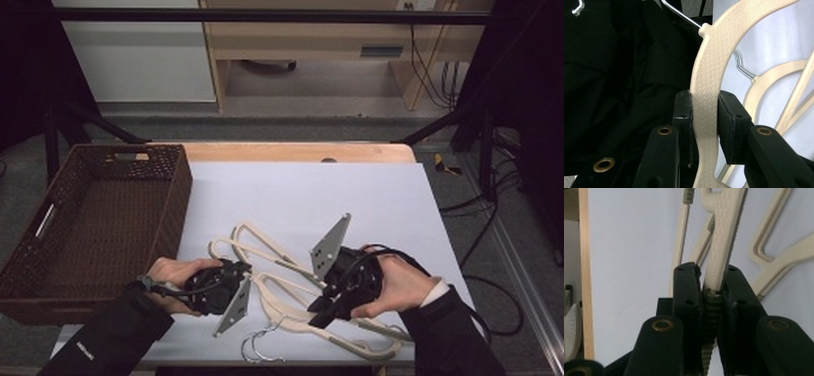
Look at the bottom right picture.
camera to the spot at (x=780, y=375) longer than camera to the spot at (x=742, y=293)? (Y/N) N.
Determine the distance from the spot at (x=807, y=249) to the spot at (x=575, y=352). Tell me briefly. About 75.9 inches, straight-line.
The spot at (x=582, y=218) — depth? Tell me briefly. Roughly 21.4 inches.
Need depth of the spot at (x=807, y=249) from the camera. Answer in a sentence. The camera is 7.4 inches from the spot at (x=807, y=249).
